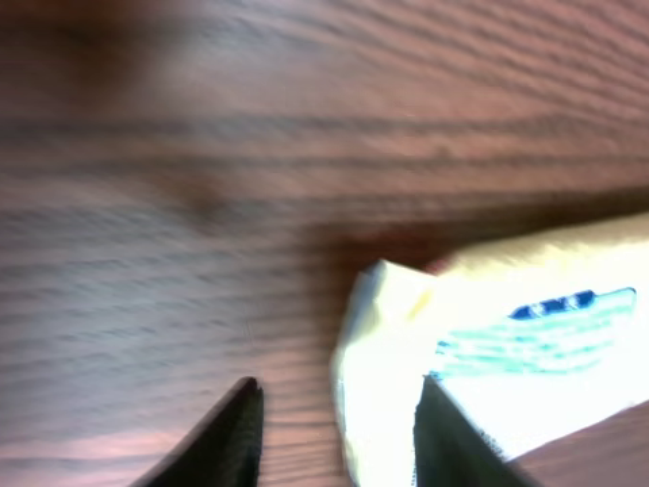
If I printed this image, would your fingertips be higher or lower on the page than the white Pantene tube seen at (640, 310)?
Lower.
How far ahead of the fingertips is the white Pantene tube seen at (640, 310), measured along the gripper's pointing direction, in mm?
About 43 millimeters.
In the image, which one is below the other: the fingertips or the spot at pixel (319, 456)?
The spot at pixel (319, 456).
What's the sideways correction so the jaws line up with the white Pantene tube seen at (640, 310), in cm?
9.9 centimeters right.
